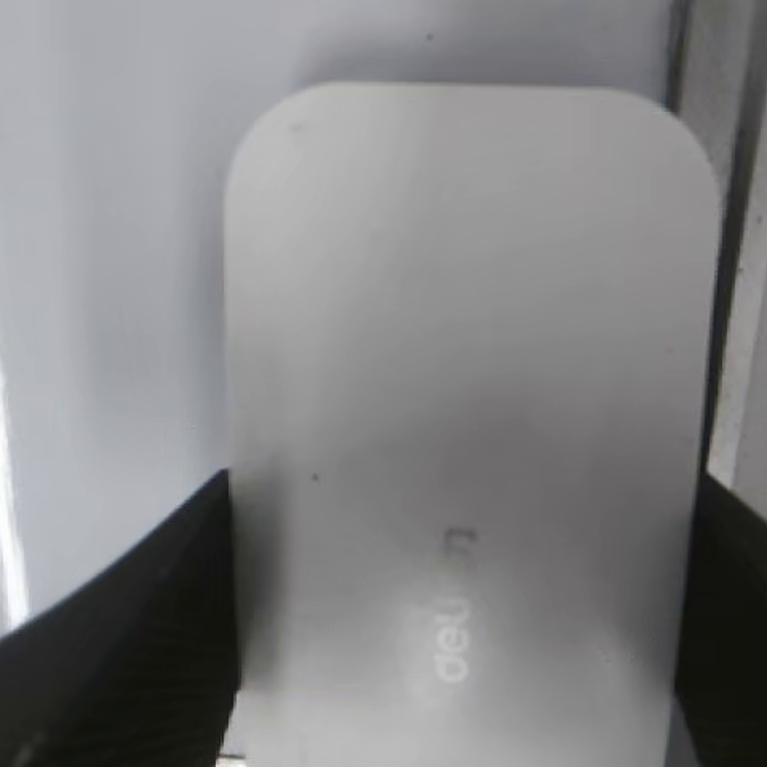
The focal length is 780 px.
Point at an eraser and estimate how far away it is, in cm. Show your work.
Position in the image: (459, 320)
Edges: (230, 425), (700, 425)
Apparent size = 700 - 230 = 470 px
Actual size ≈ 6.1 cm
Depth = focal length * actual size / apparent size = 780 * 6.1 / 470 = 10.1 cm
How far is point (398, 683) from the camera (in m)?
0.106
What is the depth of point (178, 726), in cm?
8.5
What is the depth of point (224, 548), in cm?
9.9
